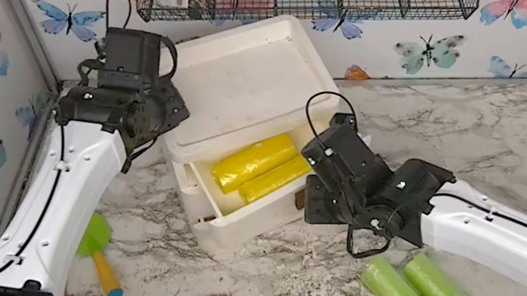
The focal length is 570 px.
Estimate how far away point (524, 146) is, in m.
1.126
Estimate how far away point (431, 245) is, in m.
0.580
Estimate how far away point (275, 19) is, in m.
0.947
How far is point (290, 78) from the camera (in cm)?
90.8
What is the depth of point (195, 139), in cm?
82.0
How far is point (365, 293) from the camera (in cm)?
93.0
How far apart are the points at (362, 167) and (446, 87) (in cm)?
67.2
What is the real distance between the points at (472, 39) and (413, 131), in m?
0.236
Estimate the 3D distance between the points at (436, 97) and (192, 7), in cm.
55.7
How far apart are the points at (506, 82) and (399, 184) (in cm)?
77.4
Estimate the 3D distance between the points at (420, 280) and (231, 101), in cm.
41.5
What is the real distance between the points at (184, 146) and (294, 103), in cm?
17.9
